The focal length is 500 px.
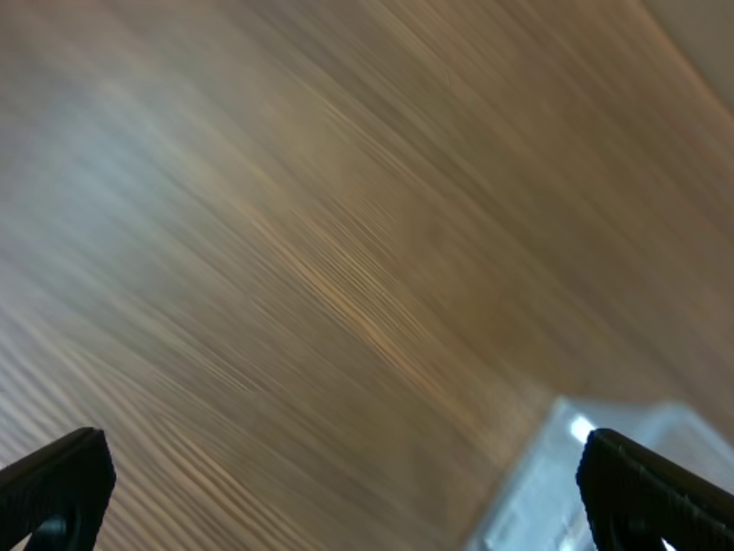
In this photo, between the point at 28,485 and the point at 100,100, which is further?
the point at 100,100

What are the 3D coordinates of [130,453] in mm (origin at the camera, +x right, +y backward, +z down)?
(-143, -292, 107)

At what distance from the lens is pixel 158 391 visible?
29.9 centimetres

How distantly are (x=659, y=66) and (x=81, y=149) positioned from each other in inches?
18.28

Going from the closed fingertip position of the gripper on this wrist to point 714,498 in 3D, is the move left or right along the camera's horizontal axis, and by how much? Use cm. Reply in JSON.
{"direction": "right", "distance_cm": 5.1}

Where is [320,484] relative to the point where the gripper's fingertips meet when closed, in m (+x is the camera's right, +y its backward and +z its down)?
(-0.027, -0.231, 0.104)

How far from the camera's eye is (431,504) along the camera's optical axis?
34.9 centimetres

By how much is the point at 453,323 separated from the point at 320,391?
107 millimetres

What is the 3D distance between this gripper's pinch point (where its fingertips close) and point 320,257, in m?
0.246

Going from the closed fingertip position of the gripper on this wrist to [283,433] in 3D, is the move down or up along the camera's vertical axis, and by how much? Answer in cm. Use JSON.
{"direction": "down", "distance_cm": 6.9}

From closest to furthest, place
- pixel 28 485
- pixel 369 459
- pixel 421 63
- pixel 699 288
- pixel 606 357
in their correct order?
1. pixel 28 485
2. pixel 369 459
3. pixel 421 63
4. pixel 606 357
5. pixel 699 288

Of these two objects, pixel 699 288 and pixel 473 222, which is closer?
pixel 473 222

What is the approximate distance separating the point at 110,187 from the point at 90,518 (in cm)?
25.7

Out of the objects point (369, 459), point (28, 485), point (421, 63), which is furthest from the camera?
point (421, 63)

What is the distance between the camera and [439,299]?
1.181ft

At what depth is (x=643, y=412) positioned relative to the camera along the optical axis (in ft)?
1.343

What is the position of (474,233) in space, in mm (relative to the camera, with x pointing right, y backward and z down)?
(80, -372, -31)

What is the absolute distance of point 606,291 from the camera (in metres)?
0.405

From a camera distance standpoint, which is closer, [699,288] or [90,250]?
[90,250]

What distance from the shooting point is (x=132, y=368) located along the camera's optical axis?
296 millimetres

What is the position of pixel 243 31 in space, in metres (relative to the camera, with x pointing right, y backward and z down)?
(-0.083, -0.330, -0.164)

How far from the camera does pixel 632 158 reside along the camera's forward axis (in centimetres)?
42.2

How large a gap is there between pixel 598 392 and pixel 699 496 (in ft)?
1.188

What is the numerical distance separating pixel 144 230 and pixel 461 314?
0.223 m

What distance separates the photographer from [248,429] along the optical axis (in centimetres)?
31.4

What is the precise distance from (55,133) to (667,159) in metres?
0.469

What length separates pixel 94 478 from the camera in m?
0.087
